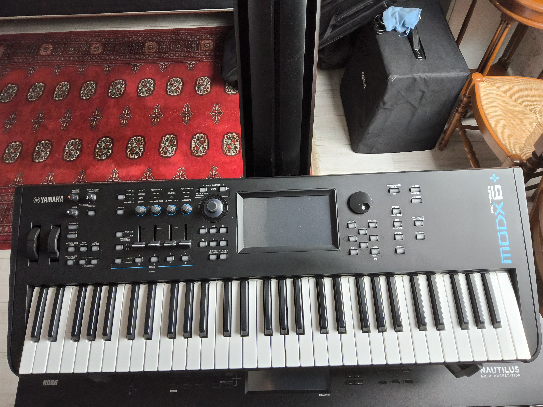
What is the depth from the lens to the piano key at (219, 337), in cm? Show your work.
Edges: (221, 281), (221, 369)
Actual size across the line of sight ≈ 15.3 cm
Apparent size = 369 − 281 = 88 px
Focal length ≈ 390 px
Depth = focal length × actual size / apparent size = 390 × 15.3 / 88 = 67.8 cm
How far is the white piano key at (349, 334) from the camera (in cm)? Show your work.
Edges: (342, 276), (350, 365)
Actual size across the line of sight ≈ 15.3 cm
Apparent size = √((350 − 342)² + (365 − 276)²) = 89 px
Depth = focal length × actual size / apparent size = 390 × 15.3 / 89 = 67.0 cm
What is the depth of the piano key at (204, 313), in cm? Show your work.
Edges: (205, 281), (203, 337)
Actual size across the line of sight ≈ 9.8 cm
Apparent size = √((205 − 203)² + (337 − 281)²) = 56 px
Depth = focal length × actual size / apparent size = 390 × 9.8 / 56 = 68.3 cm
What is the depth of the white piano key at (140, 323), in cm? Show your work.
Edges: (144, 284), (136, 371)
Actual size across the line of sight ≈ 15.2 cm
Apparent size = √((144 − 136)² + (371 − 284)²) = 87 px
Depth = focal length × actual size / apparent size = 390 × 15.2 / 87 = 68.1 cm
